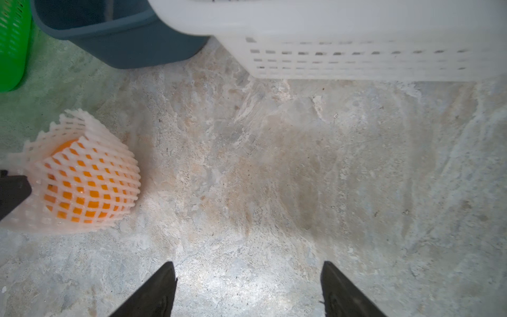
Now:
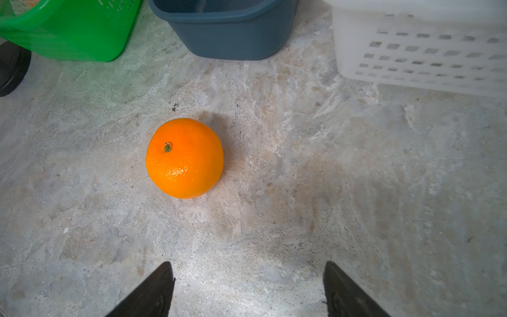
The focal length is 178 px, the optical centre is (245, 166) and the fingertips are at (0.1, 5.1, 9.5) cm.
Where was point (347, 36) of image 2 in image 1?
[231, 44]
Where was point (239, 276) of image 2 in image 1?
[188, 293]
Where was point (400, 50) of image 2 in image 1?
[278, 53]
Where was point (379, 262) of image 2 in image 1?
[307, 251]
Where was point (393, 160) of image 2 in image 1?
[308, 152]
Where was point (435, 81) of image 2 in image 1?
[328, 73]
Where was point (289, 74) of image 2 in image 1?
[205, 79]
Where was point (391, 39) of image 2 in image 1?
[264, 46]
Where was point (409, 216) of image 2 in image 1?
[327, 203]
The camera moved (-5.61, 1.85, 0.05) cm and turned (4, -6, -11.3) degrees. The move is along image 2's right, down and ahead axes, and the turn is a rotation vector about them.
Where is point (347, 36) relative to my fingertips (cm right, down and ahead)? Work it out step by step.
Match in image 1: (231, 44)
Lens distortion: small
Corrected for the turn = (231, 44) rotated by (-4, 6, 11.3) degrees = (272, 62)
Shift in x = 272 - 347 = -75 px
Pixels from centre = 272 - 245 = 27 px
Depth = (focal length × move right - pixels from centre × move ahead) / shift = (178 × (-5.61) - 27 × 0.05) / (-75) = (-998.58 - 1.35) / (-75) = -999.93 / (-75) = 13.3 cm
Right of the camera ≈ 7.6 cm
Down from the camera ≈ -9.1 cm
Offset = (right, down, depth) - fingertips = (7.6, -9.1, 13.3) - (0.1, 5.1, 9.5) = (7.5, -14.2, 3.8) cm
Between the fingers? no
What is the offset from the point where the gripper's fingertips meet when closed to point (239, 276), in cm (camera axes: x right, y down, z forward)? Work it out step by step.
Match in image 1: (188, 293)
Lens distortion: small
Corrected for the turn = (188, 293) rotated by (-4, 6, 11.3) degrees = (180, 295)
Shift in x = 180 - 239 = -59 px
Pixels from centre = 180 - 245 = -65 px
Depth = (focal length × move right - pixels from centre × move ahead) / shift = (178 × (-5.61) - (-65) × 0.05) / (-59) = (-998.58 - (-3.25)) / (-59) = -995.33 / (-59) = 16.9 cm
Right of the camera ≈ -0.6 cm
Down from the camera ≈ 9.6 cm
Offset = (right, down, depth) - fingertips = (-0.6, 9.6, 16.9) - (0.1, 5.1, 9.5) = (-0.7, 4.5, 7.4) cm
Between the fingers? no
